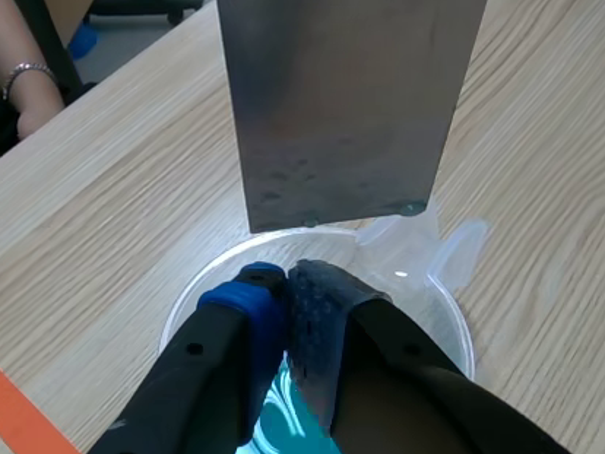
1. Which is closest to the camera between the surface at (564, 243) and the surface at (534, 397)?
surface at (534, 397)
2. Of the surface at (27, 447) and the surface at (37, 318), which sits deeper in the scene?
surface at (37, 318)
3. Work out how far the surface at (477, 243) is from the camera's viewpoint. In cm, please. Just the number.
30.4
4. How far is it from the surface at (564, 243) over to the surface at (27, 447) (cm)? Just the number.
27.7
5. Say the depth of the surface at (81, 222). In cm, please. Just the number.
32.7
